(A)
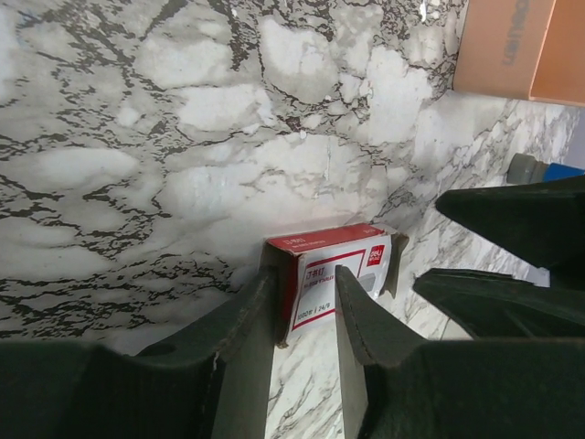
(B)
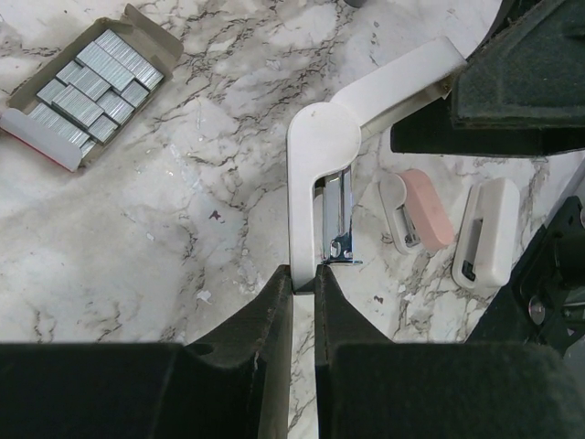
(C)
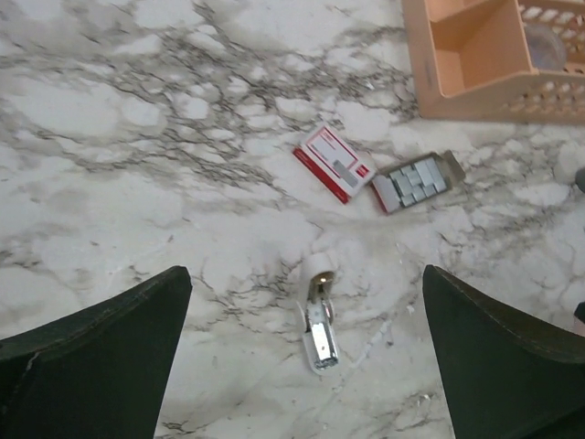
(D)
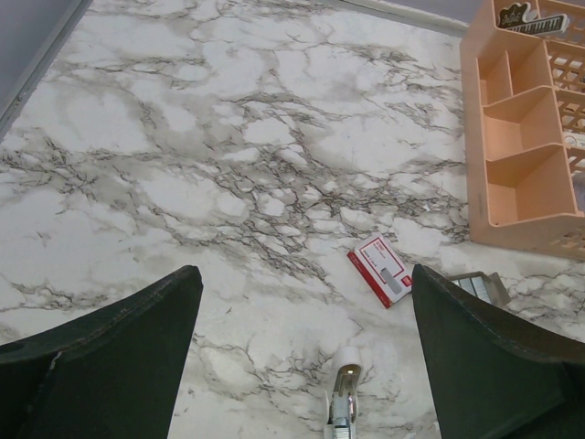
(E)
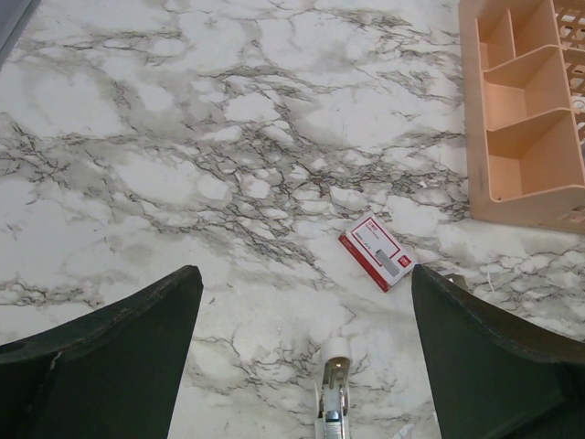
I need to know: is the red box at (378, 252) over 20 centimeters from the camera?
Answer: yes
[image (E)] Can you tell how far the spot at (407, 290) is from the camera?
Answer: It's about 36.4 centimeters away.
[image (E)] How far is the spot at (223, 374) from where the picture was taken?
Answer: Roughly 33.1 centimeters.
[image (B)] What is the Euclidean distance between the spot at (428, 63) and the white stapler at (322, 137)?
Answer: Roughly 4.4 centimeters.
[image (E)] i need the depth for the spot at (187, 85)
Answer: The camera is 44.4 centimeters from the spot at (187, 85).
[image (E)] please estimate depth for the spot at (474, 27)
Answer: About 45.5 centimeters.
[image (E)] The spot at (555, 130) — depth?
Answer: Estimated at 36.3 centimeters.
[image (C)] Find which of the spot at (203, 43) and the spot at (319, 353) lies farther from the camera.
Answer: I think the spot at (203, 43).
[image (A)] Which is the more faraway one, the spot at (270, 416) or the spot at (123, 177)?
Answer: The spot at (270, 416) is farther.
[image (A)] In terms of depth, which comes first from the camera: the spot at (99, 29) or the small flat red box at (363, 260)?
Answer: The closer one is the spot at (99, 29).
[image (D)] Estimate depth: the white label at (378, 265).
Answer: That's 38.8 centimeters.
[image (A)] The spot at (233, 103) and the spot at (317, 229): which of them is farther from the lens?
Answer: The more distant is the spot at (317, 229).
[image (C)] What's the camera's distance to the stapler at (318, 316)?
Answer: 31.5 centimeters.
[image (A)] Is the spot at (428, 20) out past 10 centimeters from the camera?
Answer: yes
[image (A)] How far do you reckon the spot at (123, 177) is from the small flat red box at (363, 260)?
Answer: It's about 10.5 centimeters.
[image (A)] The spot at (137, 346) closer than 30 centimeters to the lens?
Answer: yes
